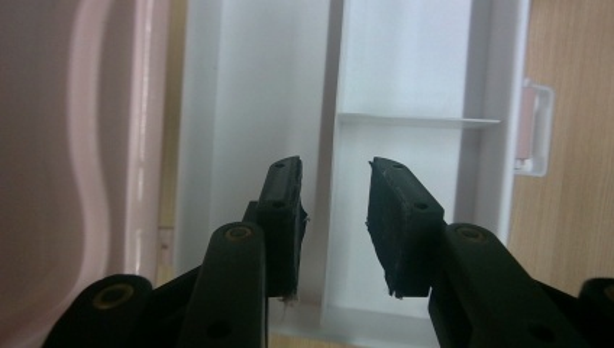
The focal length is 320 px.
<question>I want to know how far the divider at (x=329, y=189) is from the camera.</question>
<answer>17.4 centimetres</answer>
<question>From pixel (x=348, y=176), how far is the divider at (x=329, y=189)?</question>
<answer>1.3 centimetres</answer>
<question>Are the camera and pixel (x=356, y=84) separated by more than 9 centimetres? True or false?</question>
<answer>True</answer>
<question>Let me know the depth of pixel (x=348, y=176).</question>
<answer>17.4 centimetres</answer>
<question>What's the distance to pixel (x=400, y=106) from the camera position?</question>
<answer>16.6 centimetres</answer>
